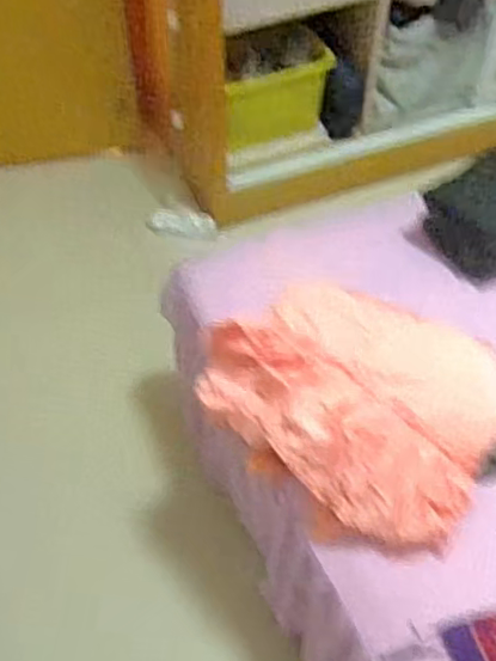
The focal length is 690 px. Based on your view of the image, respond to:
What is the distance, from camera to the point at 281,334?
1.103 metres

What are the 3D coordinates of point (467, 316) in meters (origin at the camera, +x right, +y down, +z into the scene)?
(0.448, -0.011, 1.490)

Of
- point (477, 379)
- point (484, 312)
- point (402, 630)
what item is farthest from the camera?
point (484, 312)

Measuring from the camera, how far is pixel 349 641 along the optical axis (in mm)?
938

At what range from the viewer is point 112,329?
2.724 metres

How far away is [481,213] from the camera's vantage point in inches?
56.80

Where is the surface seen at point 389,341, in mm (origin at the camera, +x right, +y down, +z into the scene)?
(211, 28, 1076)

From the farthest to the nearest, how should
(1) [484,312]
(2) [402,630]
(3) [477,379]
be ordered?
(1) [484,312], (3) [477,379], (2) [402,630]

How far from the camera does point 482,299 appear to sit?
58.36 inches

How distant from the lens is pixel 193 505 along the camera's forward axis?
182.7 cm

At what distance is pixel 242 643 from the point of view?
5.797 feet

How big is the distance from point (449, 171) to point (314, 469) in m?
0.716

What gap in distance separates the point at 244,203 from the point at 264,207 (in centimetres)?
8.8

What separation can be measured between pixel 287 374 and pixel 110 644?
1.342 m

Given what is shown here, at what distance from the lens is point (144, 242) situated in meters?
2.718

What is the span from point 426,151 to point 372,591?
2.046 m

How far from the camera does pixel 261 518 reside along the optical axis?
1.267m

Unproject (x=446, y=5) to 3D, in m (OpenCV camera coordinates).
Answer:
(0.586, -0.913, 2.412)

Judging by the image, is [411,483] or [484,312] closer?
[411,483]

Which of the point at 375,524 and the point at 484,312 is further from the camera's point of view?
the point at 484,312

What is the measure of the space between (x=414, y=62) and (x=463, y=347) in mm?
1674

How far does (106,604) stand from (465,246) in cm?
145.9

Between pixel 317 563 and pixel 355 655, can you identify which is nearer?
pixel 355 655
